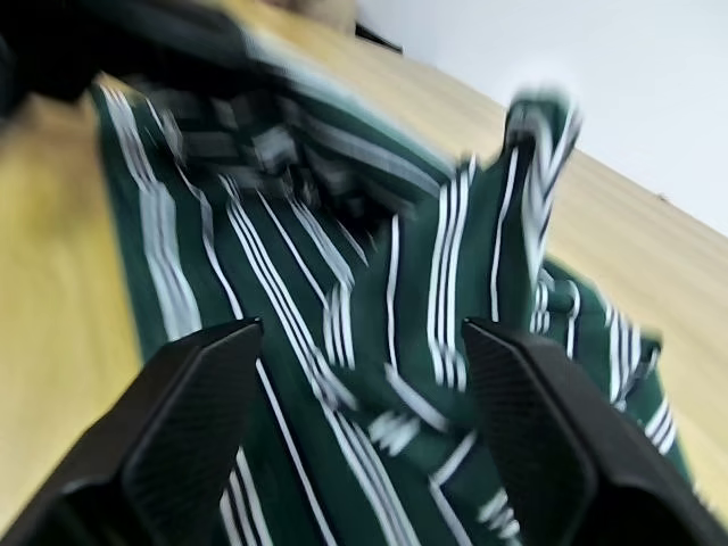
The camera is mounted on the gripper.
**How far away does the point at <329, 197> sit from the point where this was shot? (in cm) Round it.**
23 centimeters.

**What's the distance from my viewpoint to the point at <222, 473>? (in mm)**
76 millimeters.

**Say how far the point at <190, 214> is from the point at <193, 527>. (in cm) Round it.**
18 centimeters.

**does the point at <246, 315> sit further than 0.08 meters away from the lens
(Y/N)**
Y.

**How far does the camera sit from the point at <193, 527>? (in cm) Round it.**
6 centimeters.

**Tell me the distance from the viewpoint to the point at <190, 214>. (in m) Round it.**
0.20 meters.

